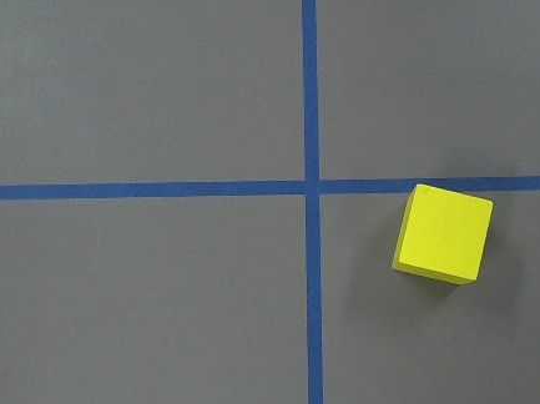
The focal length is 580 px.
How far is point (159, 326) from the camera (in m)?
0.391
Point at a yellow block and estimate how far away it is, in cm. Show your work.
Location: (447, 222)
Opposite edges: (401, 225), (484, 245)
Size in the image = sqrt((484 - 401)^2 + (245 - 225)^2) = 85 px
Actual size ≈ 5.2 cm
Depth = focal length * actual size / size in the image = 580 * 5.2 / 85 = 35.5 cm
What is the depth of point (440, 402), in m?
0.394
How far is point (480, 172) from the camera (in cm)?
40.7
